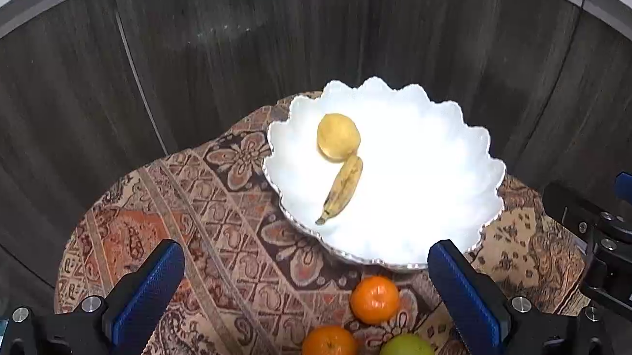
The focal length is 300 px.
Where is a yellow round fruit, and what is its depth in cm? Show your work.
Location: (337, 131)
Endpoints: (338, 113), (338, 161)
Size in pixels = 161 − 113 = 48 px
True size ≈ 6.0 cm
Distance = focal length × true size / size in pixels = 300 × 6.0 / 48 = 37.5 cm
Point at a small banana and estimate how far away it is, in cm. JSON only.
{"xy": [348, 176], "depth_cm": 33.7}
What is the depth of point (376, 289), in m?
0.24
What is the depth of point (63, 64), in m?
0.28
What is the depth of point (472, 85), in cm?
42.3
